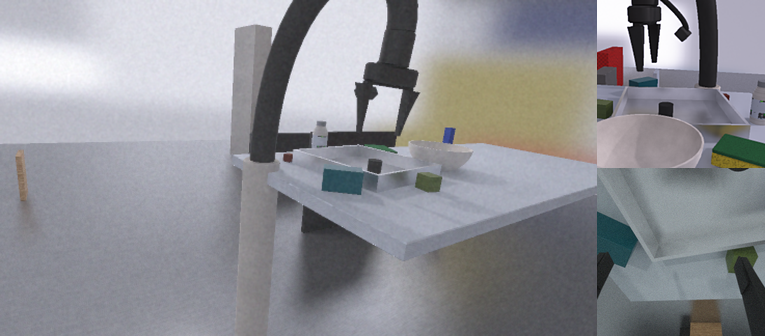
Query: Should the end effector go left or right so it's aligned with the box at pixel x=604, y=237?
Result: left
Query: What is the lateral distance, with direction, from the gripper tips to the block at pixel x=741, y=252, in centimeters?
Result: 9.3 cm right
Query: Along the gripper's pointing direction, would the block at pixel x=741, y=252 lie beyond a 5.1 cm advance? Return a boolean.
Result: true
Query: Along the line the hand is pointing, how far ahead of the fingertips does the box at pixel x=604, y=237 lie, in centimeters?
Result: about 7.0 cm
